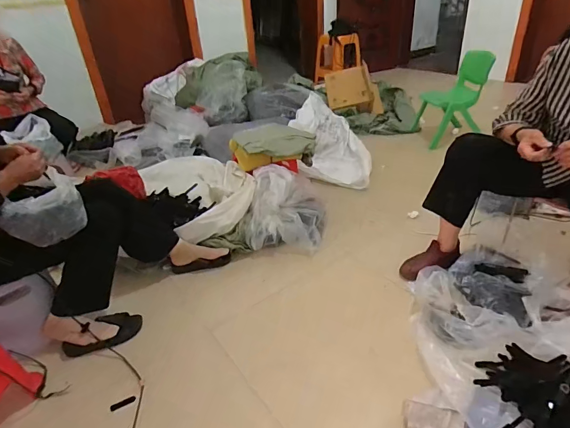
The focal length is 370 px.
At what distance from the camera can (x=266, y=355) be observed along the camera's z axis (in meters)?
1.065

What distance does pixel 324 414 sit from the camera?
0.901 metres

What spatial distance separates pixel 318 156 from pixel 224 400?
4.585 ft

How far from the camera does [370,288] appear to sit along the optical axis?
1268mm

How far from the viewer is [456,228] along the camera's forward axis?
1.259 m

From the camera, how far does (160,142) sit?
7.209ft

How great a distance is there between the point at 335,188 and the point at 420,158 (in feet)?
2.071

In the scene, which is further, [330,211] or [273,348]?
[330,211]

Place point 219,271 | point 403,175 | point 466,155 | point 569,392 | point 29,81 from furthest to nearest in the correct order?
point 29,81
point 403,175
point 219,271
point 466,155
point 569,392

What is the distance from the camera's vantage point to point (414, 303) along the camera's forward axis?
115.8 cm

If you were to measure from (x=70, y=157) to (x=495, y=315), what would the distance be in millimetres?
2269

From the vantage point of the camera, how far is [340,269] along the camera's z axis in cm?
134.1

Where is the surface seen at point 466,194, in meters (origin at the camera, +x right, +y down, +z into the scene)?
(0.567, -0.059, 1.169)

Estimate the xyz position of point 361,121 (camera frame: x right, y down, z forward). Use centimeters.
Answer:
(48.9, -59.2, 239.3)

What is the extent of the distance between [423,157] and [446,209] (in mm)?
1011

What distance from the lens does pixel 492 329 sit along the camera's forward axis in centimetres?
98.6

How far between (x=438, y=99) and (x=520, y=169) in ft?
3.832

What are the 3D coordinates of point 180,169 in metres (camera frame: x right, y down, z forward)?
(-0.465, -0.198, 1.672)

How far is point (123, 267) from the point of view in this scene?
4.006 ft

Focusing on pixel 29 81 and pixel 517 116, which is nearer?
pixel 517 116

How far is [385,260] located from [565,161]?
2.000 ft

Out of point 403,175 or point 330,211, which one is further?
point 403,175

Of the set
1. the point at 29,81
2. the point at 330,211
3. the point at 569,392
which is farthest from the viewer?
the point at 29,81
